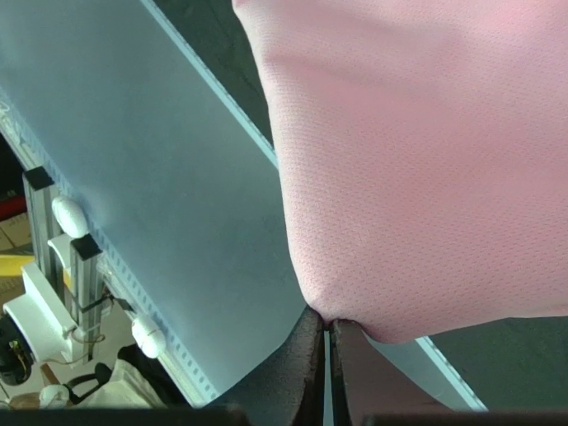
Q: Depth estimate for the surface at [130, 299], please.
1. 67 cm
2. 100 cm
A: 1.
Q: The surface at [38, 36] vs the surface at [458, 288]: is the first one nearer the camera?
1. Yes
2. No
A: 2.
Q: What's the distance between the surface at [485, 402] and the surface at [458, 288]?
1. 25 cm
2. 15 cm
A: 2.
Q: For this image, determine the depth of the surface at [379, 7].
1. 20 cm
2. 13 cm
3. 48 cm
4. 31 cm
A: 1.
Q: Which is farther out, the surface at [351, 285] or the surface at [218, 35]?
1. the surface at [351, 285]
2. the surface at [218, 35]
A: 2.
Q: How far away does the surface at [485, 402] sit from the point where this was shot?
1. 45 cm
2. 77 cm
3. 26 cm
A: 3.
